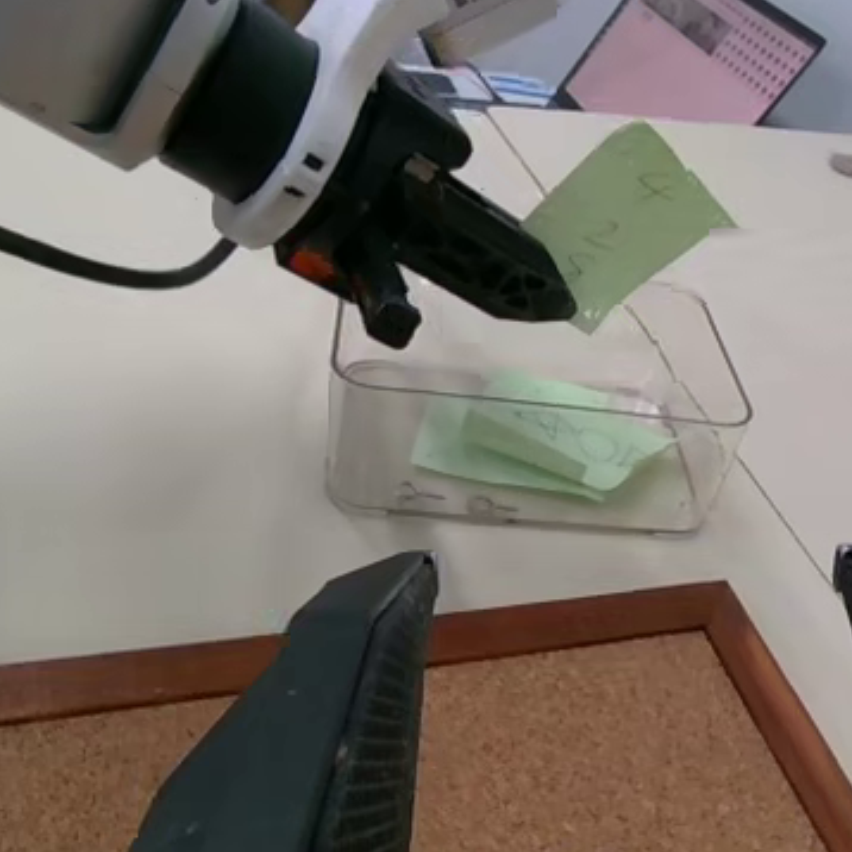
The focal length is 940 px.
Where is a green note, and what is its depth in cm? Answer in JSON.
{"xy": [629, 210], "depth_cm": 30.4}
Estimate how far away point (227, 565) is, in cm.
29.8
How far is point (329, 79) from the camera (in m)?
0.23
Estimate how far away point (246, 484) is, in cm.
32.7
